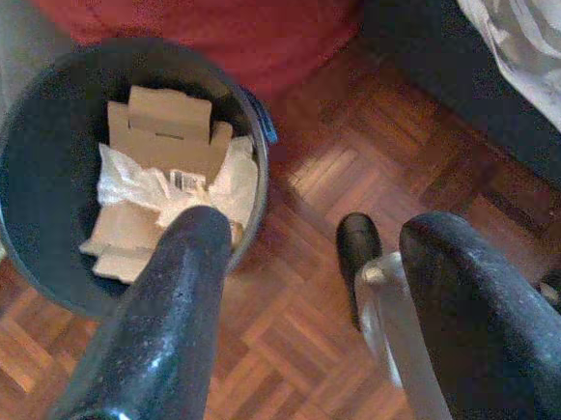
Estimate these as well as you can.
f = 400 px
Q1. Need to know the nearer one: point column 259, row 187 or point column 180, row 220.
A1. Going with point column 180, row 220.

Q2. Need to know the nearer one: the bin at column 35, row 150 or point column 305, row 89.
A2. Going with the bin at column 35, row 150.

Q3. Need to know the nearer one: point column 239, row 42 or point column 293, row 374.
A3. Going with point column 239, row 42.

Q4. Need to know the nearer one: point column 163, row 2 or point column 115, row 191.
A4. Going with point column 163, row 2.

